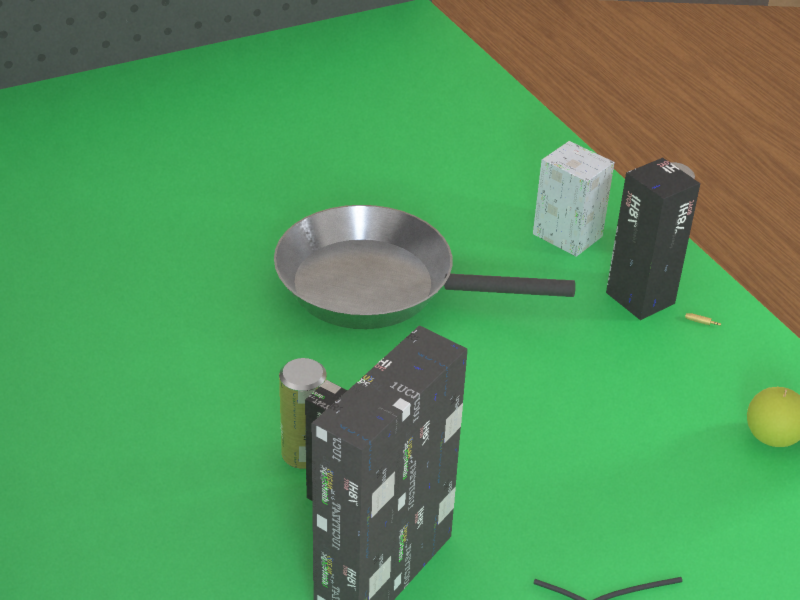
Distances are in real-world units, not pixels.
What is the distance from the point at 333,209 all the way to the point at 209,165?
0.258 metres

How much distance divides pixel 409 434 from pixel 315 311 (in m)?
0.499

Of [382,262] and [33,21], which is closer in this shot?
[382,262]

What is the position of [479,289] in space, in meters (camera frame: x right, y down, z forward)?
(0.105, -0.014, 1.812)

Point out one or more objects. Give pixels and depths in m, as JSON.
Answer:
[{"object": "pan", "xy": [379, 267], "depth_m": 1.898}]

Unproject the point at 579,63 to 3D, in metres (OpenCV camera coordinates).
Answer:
(0.494, -0.651, 3.784)

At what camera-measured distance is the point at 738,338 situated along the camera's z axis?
5.954ft

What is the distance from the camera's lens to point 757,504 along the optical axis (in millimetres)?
1590

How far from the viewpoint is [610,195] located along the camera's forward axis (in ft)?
6.747

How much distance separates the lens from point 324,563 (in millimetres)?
1385

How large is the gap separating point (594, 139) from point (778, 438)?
76.80 inches

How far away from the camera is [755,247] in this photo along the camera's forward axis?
3.164 metres

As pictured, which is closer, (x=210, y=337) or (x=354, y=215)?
(x=210, y=337)

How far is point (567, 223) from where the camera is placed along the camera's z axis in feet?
6.293

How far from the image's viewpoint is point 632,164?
11.187 ft

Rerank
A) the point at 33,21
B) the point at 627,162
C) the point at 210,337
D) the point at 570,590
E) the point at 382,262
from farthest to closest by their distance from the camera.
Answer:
the point at 627,162 > the point at 33,21 > the point at 382,262 > the point at 210,337 > the point at 570,590

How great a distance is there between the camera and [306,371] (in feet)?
5.054

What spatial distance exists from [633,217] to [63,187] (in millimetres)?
838
